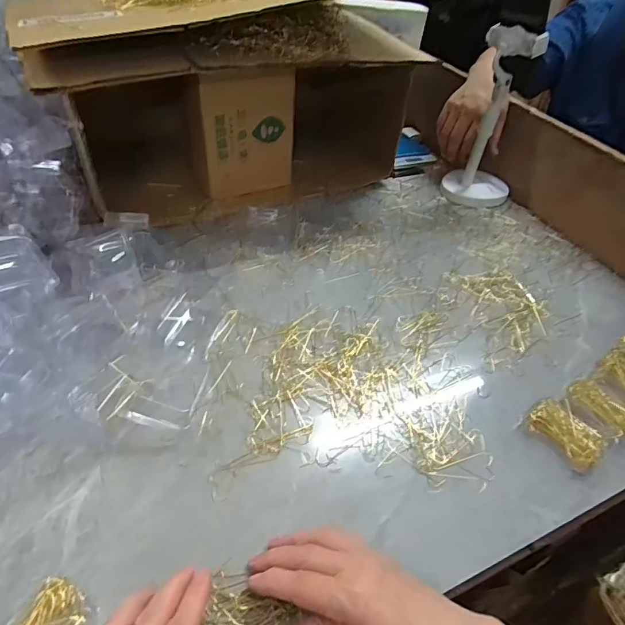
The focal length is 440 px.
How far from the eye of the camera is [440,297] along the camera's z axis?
24.01 inches

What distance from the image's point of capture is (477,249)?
2.335 ft

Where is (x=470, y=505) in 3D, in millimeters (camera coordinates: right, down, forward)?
(142, 173, 397)

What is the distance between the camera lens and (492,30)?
696mm

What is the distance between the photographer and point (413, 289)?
1.998 ft

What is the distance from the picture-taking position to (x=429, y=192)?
84.8 cm

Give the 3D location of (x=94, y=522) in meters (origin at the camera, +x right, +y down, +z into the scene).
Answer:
(-0.178, 0.171, 0.361)

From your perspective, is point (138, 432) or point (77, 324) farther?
point (77, 324)

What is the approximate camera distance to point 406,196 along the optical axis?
0.822 meters

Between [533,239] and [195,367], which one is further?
[533,239]

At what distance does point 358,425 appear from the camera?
1.456ft

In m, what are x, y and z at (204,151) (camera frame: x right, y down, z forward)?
(-0.169, -0.250, 0.688)

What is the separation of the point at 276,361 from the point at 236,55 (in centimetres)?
39.2

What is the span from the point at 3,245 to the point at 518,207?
0.819 metres

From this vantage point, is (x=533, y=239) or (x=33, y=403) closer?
(x=33, y=403)

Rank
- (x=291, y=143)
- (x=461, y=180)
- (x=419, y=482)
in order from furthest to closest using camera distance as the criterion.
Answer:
(x=461, y=180) → (x=291, y=143) → (x=419, y=482)

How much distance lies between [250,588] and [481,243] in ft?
1.977

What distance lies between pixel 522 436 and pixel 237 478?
0.289m

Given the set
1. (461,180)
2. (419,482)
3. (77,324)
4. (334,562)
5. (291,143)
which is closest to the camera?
(334,562)

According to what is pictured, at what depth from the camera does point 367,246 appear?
68.6cm

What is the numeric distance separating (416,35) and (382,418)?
85.7 centimetres

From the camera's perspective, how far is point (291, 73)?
65.2 cm

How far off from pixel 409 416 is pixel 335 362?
99 mm
